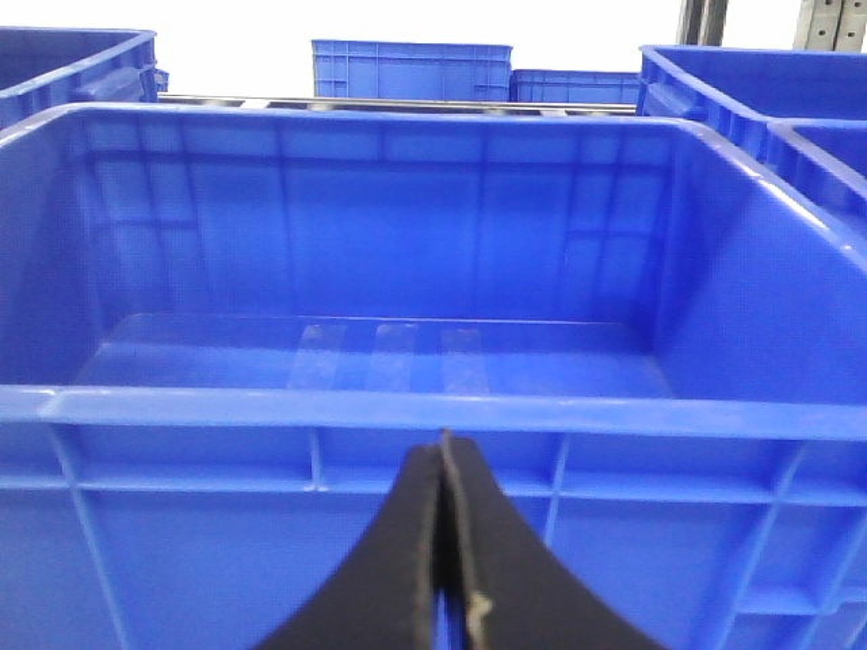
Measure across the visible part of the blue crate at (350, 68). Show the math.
Actual size ≈ 35.7 cm
Edges: (315, 68), (509, 74)
Size in pixels = sqrt((509 - 315)^2 + (74 - 68)^2) = 194 px
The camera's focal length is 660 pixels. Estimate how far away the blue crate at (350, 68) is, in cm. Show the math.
Distance from the camera = focal length * actual size / size in pixels = 660 * 35.7 / 194 = 121.5 cm
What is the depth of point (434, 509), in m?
0.09
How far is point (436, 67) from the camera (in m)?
1.23
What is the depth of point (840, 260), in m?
0.27
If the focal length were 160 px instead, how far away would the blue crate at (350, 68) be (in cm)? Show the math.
Distance from the camera = focal length * actual size / size in pixels = 160 * 35.7 / 194 = 29.4 cm
